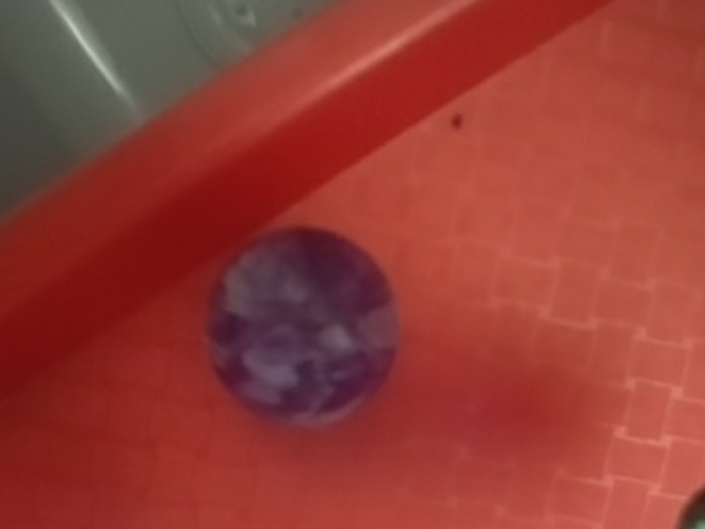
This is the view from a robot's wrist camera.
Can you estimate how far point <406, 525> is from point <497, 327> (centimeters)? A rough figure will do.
4 cm

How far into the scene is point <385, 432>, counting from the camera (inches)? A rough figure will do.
5 in

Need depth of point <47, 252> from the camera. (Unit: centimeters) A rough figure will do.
10 cm

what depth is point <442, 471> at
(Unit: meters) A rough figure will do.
0.11 m

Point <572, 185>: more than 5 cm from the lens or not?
yep

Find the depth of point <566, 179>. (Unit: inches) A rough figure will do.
5 in

